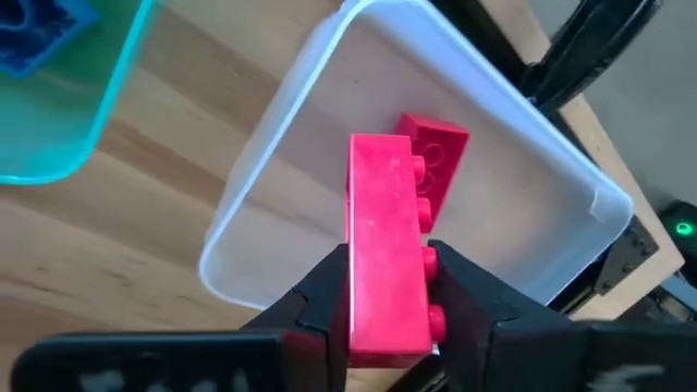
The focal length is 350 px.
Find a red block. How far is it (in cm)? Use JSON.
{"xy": [390, 341], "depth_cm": 7.7}
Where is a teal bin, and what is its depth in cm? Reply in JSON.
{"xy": [57, 102], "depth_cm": 14.5}
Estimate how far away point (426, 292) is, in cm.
9.2
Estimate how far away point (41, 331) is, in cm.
20.2
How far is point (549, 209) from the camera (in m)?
0.27
